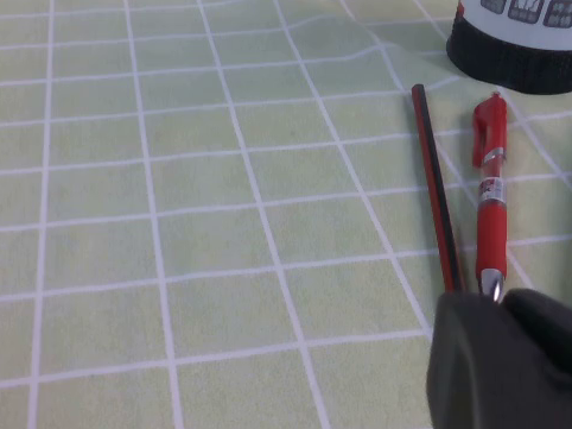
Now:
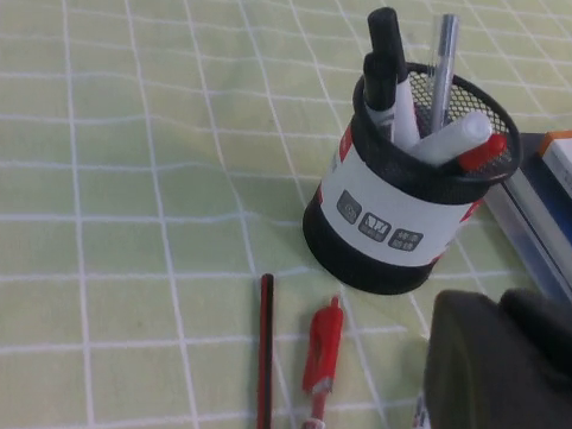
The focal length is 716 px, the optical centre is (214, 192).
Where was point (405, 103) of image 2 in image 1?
out of view
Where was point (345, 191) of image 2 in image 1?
out of view
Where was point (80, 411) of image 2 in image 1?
[247, 196]
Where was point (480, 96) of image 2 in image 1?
out of view
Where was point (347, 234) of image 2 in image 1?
[496, 29]
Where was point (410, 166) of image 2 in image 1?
out of view
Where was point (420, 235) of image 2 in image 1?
out of view
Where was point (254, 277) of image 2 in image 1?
[403, 93]
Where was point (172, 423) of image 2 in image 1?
[340, 199]
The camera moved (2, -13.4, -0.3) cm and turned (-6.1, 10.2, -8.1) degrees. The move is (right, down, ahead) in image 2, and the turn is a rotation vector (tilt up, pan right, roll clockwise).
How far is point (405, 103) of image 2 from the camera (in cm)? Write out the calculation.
Same point in image 1: out of view, so can't triangulate
Depth: about 36.5 cm
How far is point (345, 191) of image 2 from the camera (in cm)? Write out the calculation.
Same point in image 1: out of view, so can't triangulate
Depth: about 38.5 cm
